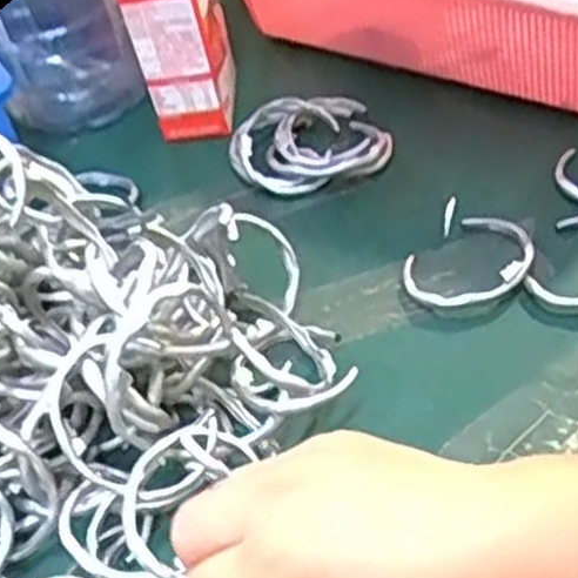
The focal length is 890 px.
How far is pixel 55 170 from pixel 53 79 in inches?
6.37

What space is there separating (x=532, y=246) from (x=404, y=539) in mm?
236

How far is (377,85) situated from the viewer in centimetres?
55.8

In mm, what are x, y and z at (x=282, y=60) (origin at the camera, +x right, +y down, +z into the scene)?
(-1, -141, 597)

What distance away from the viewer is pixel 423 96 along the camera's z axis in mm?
550

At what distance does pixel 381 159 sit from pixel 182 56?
0.121 meters

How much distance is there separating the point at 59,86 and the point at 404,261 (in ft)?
0.821

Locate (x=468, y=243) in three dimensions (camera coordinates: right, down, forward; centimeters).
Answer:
(9.2, -2.2, 45.5)

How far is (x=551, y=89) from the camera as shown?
50.9 centimetres

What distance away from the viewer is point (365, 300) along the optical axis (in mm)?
443

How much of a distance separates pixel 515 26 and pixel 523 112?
0.205 ft

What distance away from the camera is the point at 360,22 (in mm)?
547

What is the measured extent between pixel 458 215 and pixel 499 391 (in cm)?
12.0

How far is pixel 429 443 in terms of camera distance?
0.378 meters

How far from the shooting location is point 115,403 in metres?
0.341

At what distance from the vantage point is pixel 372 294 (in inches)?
17.50

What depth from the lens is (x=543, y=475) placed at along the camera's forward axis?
27.0 cm

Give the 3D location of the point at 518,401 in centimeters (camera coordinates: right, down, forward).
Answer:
(10.1, 4.9, 38.1)
